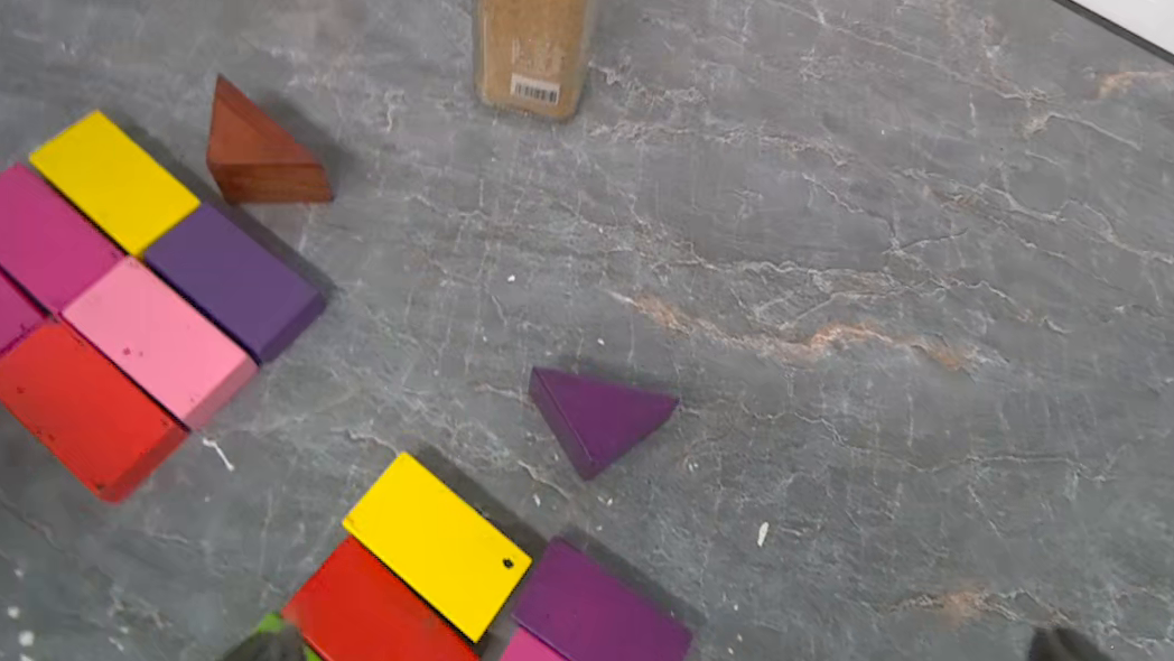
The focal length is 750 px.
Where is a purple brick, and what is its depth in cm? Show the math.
Position in the image: (207, 258)
Edge pixels: (174, 226), (298, 335)
Apparent size = sqrt((298 - 174)**2 + (335 - 226)**2) = 165 px
Real size ~ 6.4 cm
Distance = focal length * real size / apparent size = 750 * 6.4 / 165 = 29.1 cm
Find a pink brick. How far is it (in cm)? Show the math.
Position in the image: (124, 314)
Edge pixels: (94, 282), (227, 400)
Apparent size = sqrt((227 - 94)**2 + (400 - 282)**2) = 178 px
Real size ~ 6.5 cm
Distance = focal length * real size / apparent size = 750 * 6.5 / 178 = 27.4 cm
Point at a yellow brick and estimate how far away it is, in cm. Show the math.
Position in the image: (95, 165)
Edge pixels: (62, 133), (167, 230)
Apparent size = sqrt((167 - 62)**2 + (230 - 133)**2) = 143 px
Real size ~ 5.9 cm
Distance = focal length * real size / apparent size = 750 * 5.9 / 143 = 30.9 cm
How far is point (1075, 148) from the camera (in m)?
0.438
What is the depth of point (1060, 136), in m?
0.440
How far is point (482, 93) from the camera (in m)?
0.359
